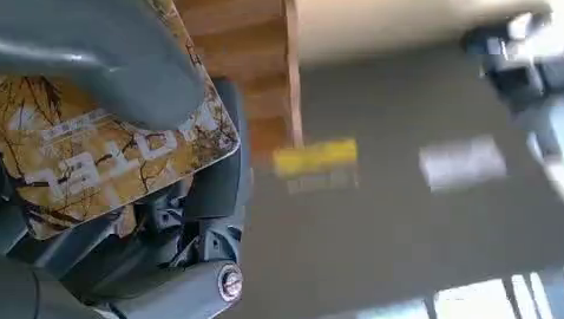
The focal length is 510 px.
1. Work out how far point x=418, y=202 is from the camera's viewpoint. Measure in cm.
45.0
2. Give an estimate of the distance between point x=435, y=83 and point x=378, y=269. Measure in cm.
20.7
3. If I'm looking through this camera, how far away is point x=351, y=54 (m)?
0.538
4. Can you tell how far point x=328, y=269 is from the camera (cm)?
41.4
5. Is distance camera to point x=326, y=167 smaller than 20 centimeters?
No.
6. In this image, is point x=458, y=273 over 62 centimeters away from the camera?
No.
